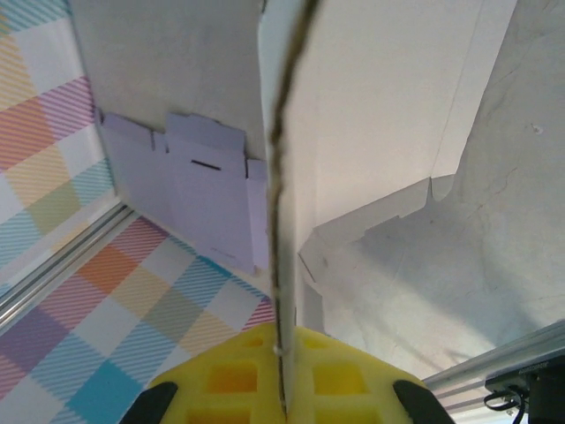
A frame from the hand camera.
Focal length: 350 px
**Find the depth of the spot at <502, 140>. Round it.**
11 inches

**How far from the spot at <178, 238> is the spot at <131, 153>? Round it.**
8 inches

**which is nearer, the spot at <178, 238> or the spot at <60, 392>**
The spot at <60, 392>

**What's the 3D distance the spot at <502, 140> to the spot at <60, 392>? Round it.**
29 inches

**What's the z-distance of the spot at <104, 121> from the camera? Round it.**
23 inches

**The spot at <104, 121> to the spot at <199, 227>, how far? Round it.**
9 inches

